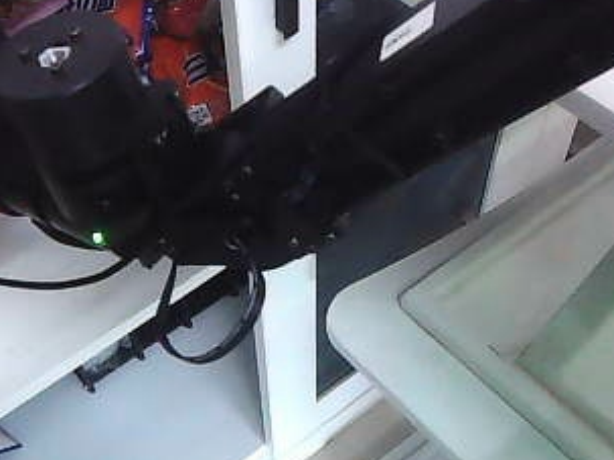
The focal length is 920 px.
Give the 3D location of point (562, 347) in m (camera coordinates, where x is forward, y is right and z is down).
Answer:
(0.824, 0.224, 0.104)

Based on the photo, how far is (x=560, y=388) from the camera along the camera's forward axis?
81.9cm

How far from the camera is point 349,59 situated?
0.390 meters

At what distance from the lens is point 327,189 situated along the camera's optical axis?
38.2 centimetres

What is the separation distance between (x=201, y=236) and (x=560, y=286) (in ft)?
1.822

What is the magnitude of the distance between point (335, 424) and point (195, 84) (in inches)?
21.55

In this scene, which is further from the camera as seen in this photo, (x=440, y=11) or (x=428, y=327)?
(x=428, y=327)

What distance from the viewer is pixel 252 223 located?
0.405 metres

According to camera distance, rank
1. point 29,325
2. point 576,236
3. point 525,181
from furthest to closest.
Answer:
point 525,181
point 576,236
point 29,325

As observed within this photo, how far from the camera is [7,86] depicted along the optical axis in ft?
1.256

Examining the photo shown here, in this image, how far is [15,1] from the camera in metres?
0.861

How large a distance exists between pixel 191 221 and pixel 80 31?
0.096 m

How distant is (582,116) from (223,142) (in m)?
0.203

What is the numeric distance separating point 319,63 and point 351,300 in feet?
0.900

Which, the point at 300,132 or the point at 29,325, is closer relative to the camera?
the point at 300,132

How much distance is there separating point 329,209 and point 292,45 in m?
0.297

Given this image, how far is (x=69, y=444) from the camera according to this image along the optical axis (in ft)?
3.713

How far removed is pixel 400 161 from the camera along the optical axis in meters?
0.362

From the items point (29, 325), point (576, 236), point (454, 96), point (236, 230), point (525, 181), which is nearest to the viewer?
point (454, 96)

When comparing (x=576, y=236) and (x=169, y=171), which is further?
(x=576, y=236)

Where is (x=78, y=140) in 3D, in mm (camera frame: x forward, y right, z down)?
(382, -96, -37)

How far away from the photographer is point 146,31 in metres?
0.851

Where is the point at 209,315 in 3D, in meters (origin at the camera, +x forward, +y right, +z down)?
(1.244, -0.133, 0.116)
